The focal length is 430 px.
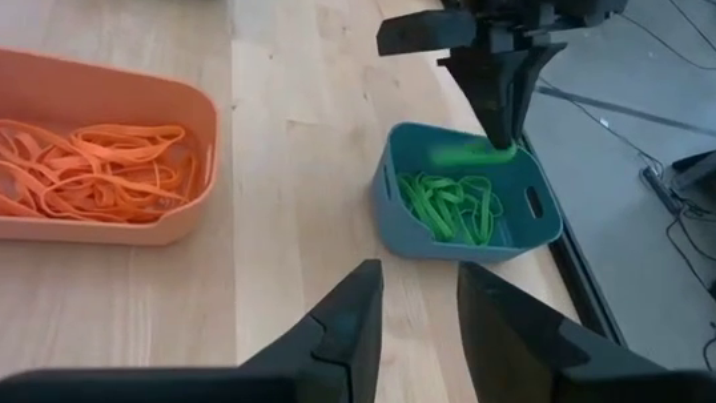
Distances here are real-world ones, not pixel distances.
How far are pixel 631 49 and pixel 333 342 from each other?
3995 mm

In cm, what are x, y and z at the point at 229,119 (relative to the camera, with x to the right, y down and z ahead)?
(-10.6, -6.9, 36.7)

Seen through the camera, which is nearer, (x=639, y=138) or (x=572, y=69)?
(x=639, y=138)

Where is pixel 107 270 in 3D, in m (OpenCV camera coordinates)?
(-0.151, 0.042, 0.268)

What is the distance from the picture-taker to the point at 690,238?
2.029m

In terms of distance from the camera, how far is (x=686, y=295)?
1.776 meters

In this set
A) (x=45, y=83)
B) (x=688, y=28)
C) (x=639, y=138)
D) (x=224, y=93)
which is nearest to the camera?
(x=45, y=83)

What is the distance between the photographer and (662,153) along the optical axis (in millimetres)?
2434

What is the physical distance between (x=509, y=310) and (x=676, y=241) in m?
2.435

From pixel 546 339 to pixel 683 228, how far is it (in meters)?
2.565

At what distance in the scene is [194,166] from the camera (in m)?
0.296

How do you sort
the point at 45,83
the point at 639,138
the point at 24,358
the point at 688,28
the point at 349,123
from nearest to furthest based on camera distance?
the point at 24,358 < the point at 45,83 < the point at 349,123 < the point at 639,138 < the point at 688,28

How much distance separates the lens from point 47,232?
9.52 inches

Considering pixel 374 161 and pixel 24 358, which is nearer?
pixel 24 358

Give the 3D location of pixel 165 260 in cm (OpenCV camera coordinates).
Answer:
(-12.3, 3.8, 28.4)

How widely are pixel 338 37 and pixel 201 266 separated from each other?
31.1cm

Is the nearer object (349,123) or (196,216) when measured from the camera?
(196,216)

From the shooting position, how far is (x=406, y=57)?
0.513m

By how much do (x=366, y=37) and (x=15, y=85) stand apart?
342 millimetres

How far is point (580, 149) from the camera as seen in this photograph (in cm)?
214.2

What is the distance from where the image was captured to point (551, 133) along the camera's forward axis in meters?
2.124

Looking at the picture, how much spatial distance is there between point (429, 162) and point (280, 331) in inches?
7.67

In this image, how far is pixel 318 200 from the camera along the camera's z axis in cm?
35.3
